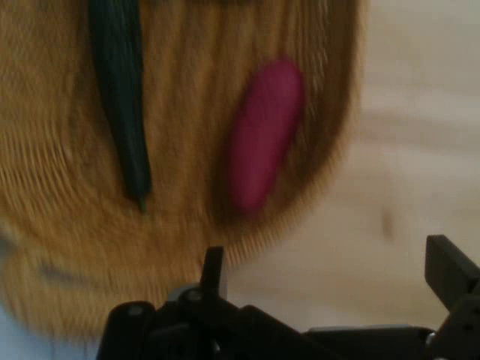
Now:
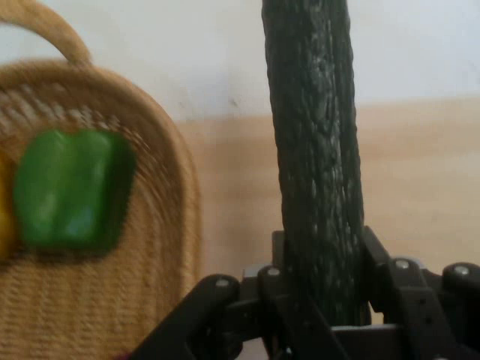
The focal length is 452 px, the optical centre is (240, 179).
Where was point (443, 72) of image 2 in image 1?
out of view
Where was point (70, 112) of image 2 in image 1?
out of view
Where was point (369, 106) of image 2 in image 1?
out of view
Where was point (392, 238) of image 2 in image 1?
out of view
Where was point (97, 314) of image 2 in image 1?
[238, 37]
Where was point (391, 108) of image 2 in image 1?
out of view
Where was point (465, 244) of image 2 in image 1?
out of view
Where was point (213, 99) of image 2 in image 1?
out of view
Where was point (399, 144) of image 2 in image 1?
out of view
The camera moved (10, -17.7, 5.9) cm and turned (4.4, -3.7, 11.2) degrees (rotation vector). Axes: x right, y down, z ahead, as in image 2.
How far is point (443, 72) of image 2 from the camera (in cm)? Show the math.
Same point in image 1: out of view, so can't triangulate
Depth: about 33.8 cm
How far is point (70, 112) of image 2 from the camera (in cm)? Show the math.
Same point in image 1: out of view, so can't triangulate
Depth: about 34.5 cm
